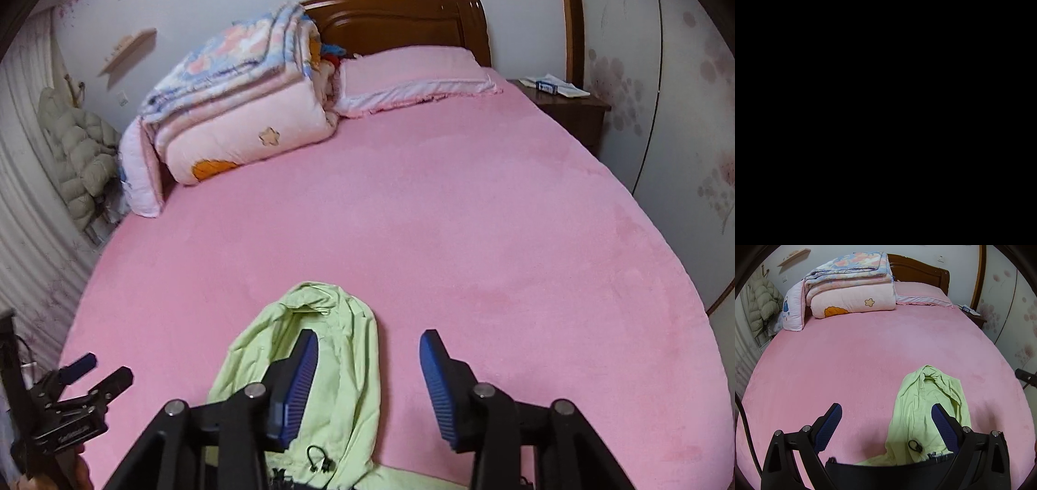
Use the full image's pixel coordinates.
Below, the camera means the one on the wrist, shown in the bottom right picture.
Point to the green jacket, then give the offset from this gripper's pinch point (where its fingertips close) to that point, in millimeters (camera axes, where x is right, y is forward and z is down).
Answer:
(916, 411), offset (76, 136, 60)

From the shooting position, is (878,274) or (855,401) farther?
(878,274)

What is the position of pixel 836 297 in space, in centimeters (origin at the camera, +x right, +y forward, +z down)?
(-33.0, 60.5, -49.6)

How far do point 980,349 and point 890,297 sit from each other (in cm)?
64.8

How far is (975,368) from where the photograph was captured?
0.40 metres

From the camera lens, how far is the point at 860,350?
45.7 centimetres

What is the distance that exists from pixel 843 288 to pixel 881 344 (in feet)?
1.67

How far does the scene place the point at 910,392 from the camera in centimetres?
30.0

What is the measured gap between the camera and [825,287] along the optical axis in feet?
1.77

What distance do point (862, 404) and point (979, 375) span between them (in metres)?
0.47

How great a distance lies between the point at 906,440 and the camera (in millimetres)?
222

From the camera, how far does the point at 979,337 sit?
1.883 ft

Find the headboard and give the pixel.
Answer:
(920, 273)

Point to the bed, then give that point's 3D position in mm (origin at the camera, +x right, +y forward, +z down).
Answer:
(867, 358), at (-68, 429, -53)

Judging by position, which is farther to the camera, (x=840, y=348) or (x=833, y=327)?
(x=833, y=327)

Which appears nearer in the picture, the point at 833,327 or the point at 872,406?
the point at 872,406

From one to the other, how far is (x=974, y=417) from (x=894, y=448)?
0.901 ft

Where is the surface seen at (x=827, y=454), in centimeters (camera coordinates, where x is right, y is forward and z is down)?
(-14.7, 21.4, 20.8)

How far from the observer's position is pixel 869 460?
21.0cm

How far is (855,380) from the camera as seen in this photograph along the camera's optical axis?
14.39 inches
